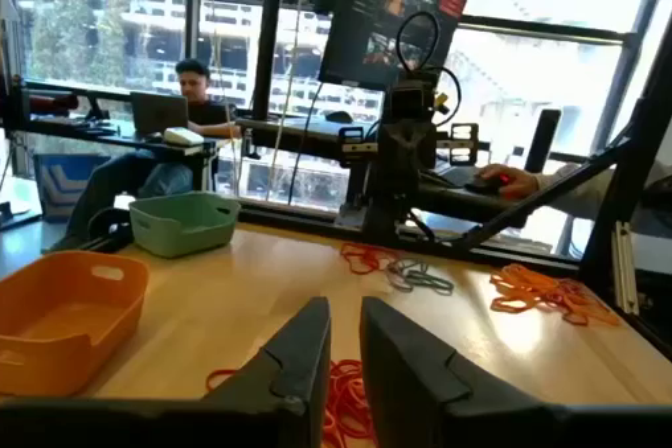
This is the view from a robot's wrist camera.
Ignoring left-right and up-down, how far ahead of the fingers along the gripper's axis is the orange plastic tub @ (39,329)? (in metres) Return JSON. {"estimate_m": 0.239}
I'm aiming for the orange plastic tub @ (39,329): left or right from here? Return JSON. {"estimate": "left"}
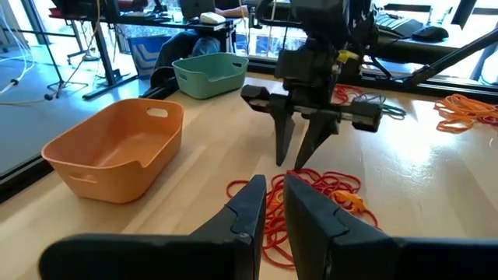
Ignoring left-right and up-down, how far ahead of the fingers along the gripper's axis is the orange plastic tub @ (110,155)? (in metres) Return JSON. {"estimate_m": 0.212}
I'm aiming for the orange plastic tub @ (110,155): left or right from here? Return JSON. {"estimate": "left"}
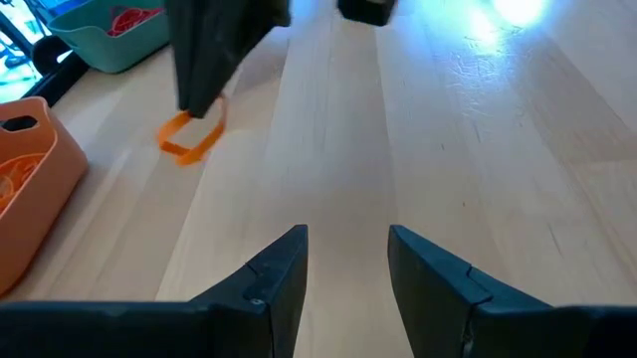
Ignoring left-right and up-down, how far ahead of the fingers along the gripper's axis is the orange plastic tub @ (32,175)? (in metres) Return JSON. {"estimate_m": 0.108}
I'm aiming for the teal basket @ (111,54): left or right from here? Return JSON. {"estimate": "left"}
